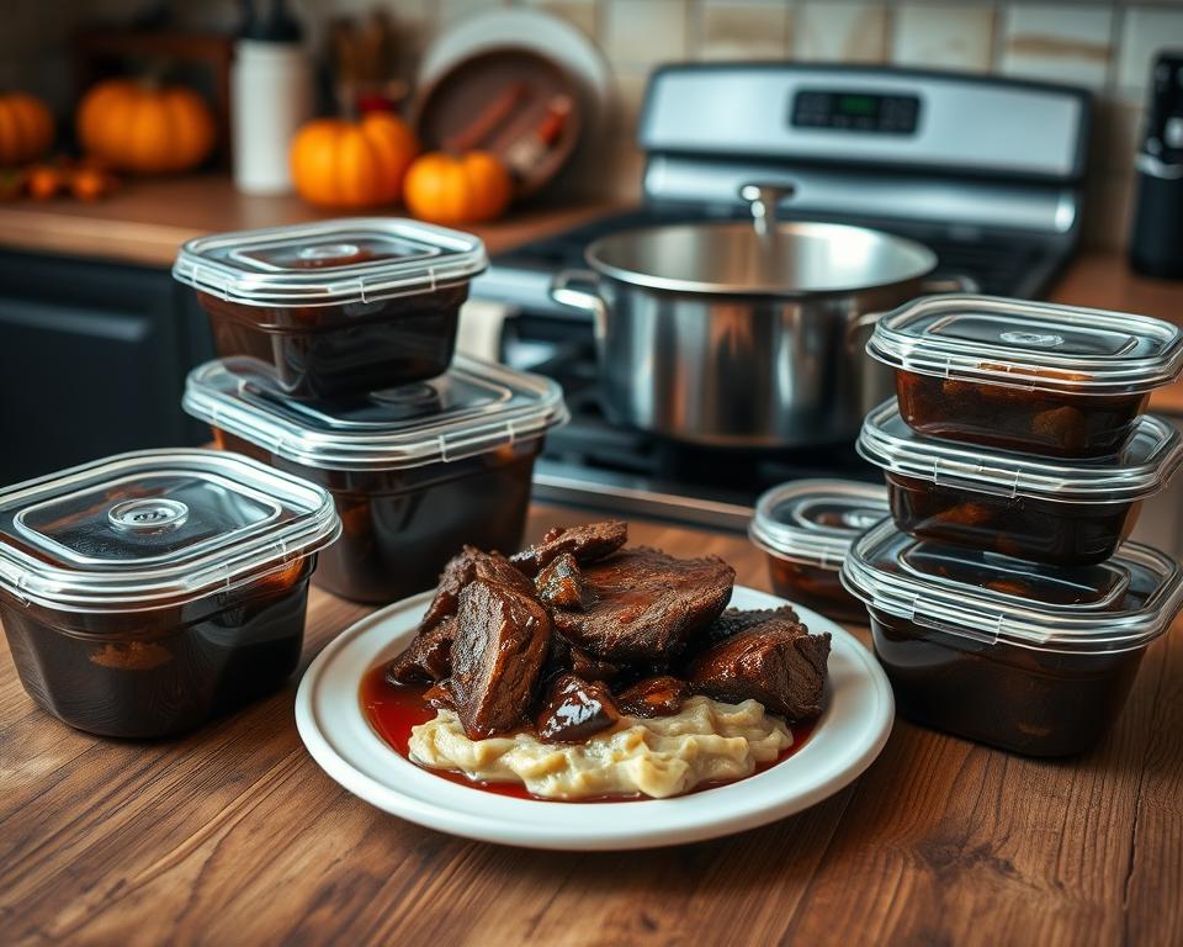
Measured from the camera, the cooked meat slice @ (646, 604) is 38.3 in away.
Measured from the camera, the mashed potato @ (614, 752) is 36.4 in away.
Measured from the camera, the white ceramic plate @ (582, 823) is 35.2 in away.
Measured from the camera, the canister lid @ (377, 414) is 44.5 in away.
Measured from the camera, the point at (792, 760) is 37.1 in away.
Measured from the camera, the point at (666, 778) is 35.9 in away.
